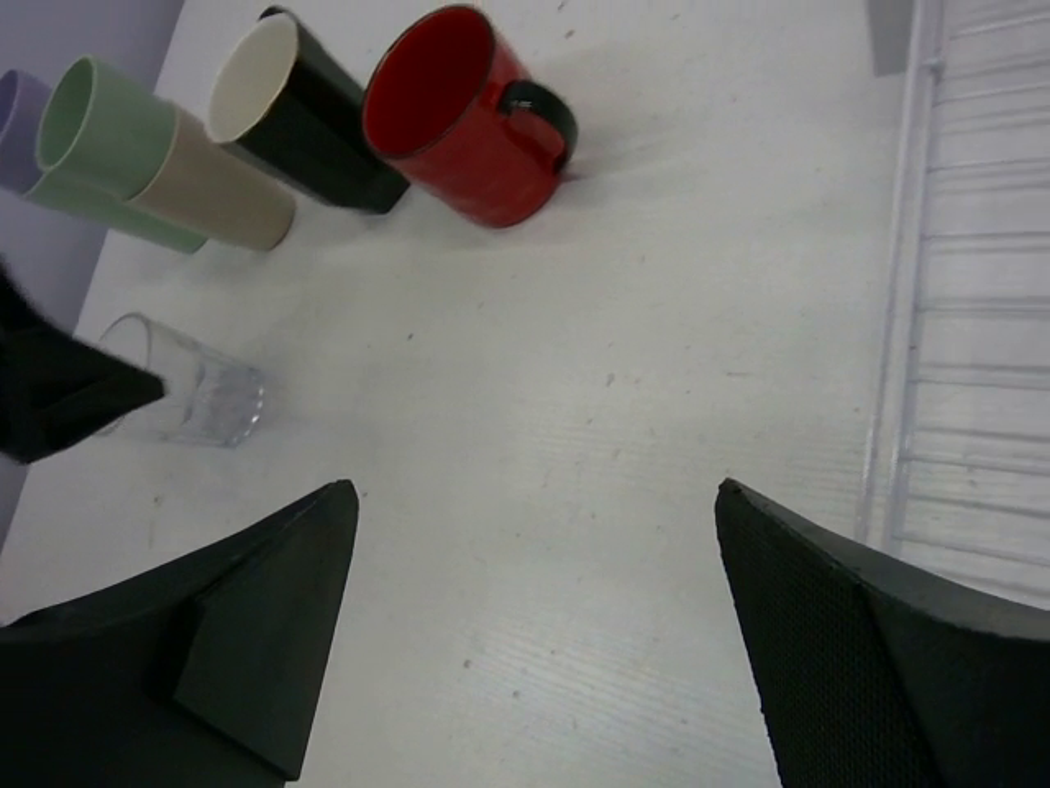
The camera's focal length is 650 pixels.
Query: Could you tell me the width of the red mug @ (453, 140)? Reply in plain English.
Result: The width of the red mug @ (453, 140) is 79 mm.
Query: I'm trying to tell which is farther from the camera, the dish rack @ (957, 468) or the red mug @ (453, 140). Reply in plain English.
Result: Of the two, the dish rack @ (957, 468) and the red mug @ (453, 140), the farther is the red mug.
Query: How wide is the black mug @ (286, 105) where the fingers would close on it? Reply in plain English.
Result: The physical width of the black mug @ (286, 105) comes out to 74 mm.
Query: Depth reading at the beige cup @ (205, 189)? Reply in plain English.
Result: The beige cup @ (205, 189) appears at a camera distance of 443 mm.
